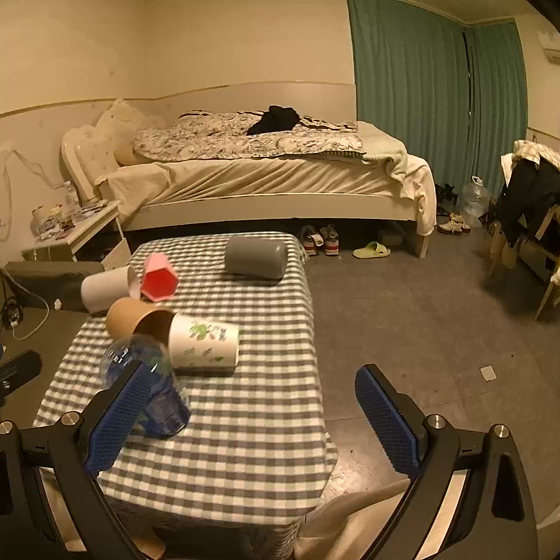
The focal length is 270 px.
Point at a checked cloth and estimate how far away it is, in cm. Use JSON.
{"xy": [253, 458], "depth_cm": 23.4}
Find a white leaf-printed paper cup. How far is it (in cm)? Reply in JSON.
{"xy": [198, 343], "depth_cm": 30.1}
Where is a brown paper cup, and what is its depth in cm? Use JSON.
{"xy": [129, 315], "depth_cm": 30.9}
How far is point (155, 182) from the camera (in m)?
1.293
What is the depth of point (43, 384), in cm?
52.5
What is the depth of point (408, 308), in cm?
109.5
